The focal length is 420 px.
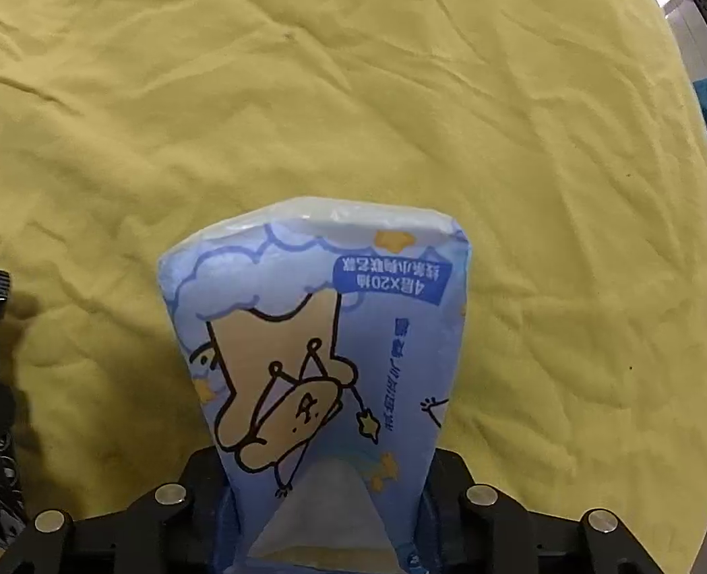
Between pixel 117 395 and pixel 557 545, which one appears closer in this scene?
pixel 557 545

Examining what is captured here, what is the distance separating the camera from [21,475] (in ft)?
0.359

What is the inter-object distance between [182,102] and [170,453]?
0.110 meters

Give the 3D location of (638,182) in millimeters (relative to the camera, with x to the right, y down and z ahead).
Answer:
(99, -37, 116)

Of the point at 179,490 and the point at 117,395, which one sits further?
the point at 117,395

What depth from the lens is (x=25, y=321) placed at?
10.9cm

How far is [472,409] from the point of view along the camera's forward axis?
0.118 meters

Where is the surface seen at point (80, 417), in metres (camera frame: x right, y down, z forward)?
(-0.091, 0.043, 0.112)

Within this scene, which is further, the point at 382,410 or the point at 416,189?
the point at 416,189

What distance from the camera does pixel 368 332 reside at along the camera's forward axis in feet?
0.243

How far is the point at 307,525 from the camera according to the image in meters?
0.084

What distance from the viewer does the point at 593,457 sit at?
0.120m

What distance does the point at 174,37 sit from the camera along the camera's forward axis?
108 mm

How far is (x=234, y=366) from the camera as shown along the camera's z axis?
0.075 metres

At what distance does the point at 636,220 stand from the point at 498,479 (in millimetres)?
98

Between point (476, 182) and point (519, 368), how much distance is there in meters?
0.057

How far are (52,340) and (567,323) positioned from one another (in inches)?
6.53

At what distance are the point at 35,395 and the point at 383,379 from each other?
122 mm

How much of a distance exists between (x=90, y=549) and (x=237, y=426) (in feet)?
0.137

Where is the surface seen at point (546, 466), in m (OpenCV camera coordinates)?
(0.066, 0.059, 0.119)

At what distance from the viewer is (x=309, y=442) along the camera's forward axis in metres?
0.080
